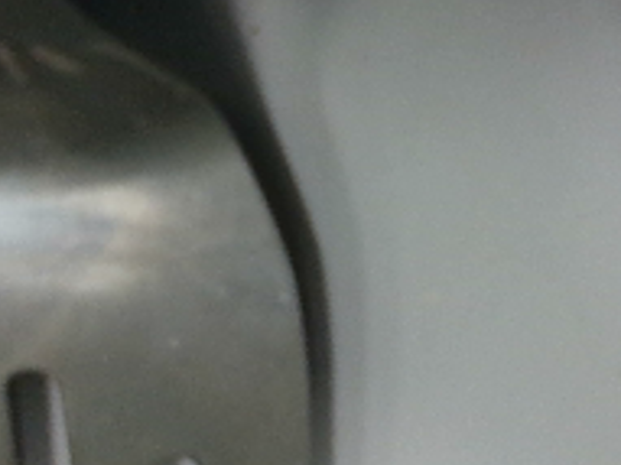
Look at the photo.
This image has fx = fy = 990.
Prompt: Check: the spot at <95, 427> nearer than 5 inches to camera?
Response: Yep.

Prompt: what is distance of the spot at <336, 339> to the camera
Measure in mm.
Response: 83

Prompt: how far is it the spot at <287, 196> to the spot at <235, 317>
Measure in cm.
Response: 1.0

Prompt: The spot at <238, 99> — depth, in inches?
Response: 3.0

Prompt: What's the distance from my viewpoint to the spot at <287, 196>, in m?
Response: 0.080

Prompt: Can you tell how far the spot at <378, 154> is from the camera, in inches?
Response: 3.1

